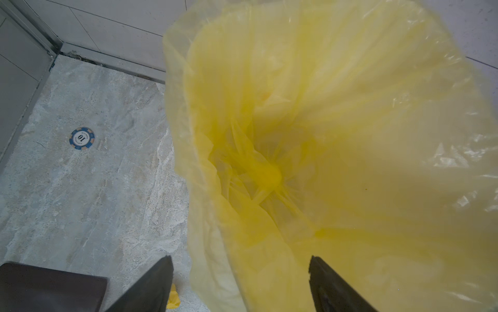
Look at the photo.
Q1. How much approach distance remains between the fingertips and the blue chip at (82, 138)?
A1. 0.256 metres

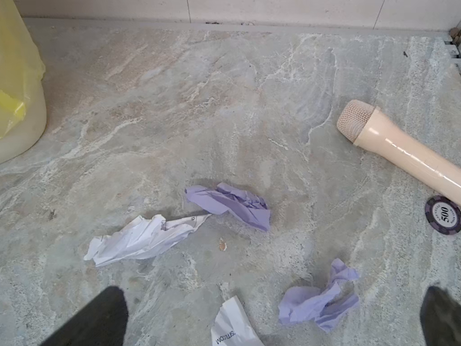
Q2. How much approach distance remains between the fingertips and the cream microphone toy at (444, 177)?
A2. 0.206 metres

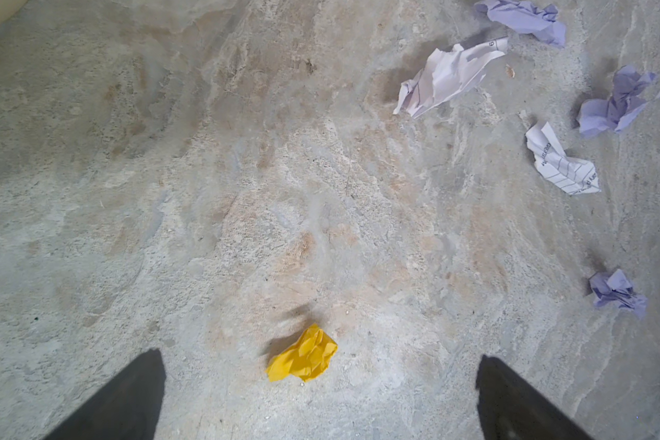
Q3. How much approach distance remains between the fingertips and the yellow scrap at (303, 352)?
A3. 0.086 metres

